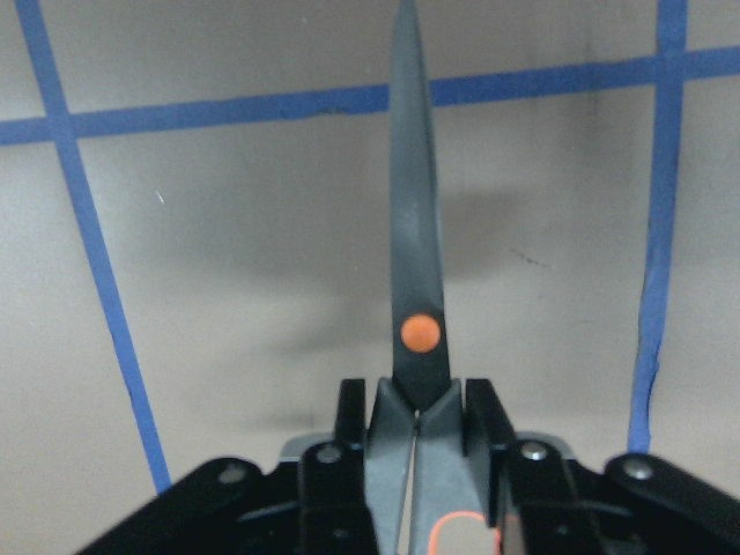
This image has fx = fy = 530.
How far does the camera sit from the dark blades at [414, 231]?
The depth is 13.8 centimeters.
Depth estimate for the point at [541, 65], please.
I'd say 19.9 centimeters.
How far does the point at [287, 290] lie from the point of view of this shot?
Estimated at 23.2 centimeters.
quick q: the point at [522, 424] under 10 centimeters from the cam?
No
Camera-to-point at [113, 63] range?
Close to 21.0 centimeters.
